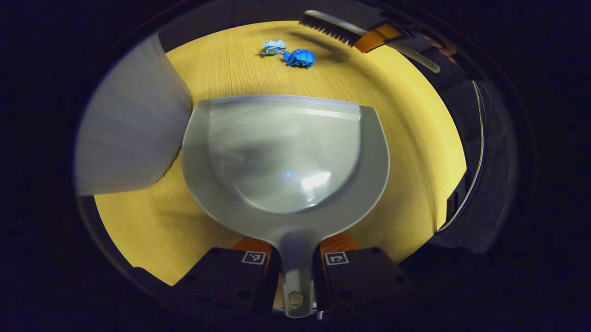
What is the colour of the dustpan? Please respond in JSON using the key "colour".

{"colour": "grey"}

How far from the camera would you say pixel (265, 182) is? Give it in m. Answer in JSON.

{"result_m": 0.146}

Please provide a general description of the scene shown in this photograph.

A gripper holds a dustpan by its handle above a table with a wood-grain surface. Two crumpled pieces of material lie on the far part of the table, with a brush nearby. A pale container stands on the left, and the surroundings are dark.

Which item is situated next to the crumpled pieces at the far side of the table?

A brush with dark bristles is next to the crumpled pieces.

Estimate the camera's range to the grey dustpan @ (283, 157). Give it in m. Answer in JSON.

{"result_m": 0.150}

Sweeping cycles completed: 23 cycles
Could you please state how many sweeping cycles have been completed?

A total of 23 sweeping cycles have been completed.

